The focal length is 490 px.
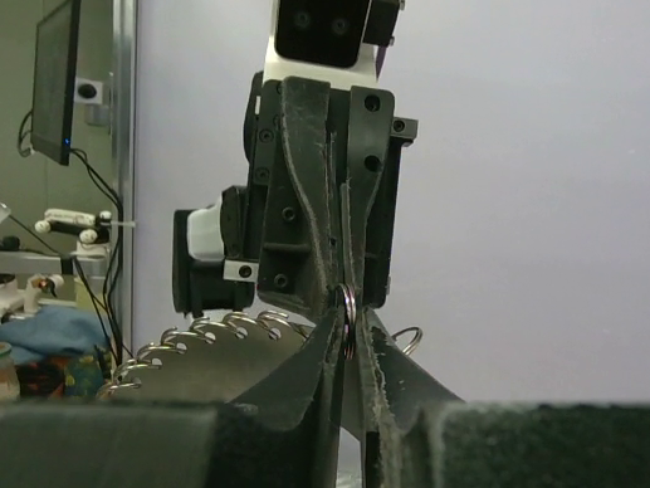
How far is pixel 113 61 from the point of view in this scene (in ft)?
2.540

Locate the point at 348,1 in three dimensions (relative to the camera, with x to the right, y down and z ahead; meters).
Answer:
(0.011, -0.110, 0.226)

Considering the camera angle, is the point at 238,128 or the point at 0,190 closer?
the point at 238,128

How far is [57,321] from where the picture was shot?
1.062m

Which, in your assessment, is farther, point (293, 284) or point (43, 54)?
point (43, 54)

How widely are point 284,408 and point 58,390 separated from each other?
3.210ft

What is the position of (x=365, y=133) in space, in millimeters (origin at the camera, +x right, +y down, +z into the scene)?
(18, -48, 214)

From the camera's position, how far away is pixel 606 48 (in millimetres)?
739

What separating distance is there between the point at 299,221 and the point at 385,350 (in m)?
0.122

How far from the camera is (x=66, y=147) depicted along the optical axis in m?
0.640

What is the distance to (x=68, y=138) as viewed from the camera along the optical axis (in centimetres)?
63.8

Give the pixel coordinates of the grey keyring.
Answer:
(350, 312)

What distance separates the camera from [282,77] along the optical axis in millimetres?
243

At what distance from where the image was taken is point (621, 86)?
74.8 cm

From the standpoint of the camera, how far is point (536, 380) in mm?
847

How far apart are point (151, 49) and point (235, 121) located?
166 millimetres

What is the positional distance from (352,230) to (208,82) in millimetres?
680

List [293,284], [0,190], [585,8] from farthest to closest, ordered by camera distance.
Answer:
[0,190], [585,8], [293,284]
